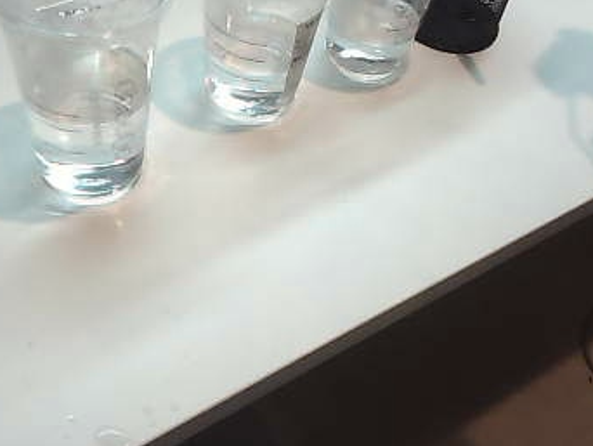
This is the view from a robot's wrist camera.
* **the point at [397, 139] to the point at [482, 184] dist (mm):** 65
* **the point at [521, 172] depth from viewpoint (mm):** 559
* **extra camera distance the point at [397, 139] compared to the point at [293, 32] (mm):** 74
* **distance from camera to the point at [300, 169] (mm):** 528
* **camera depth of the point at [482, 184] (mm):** 546
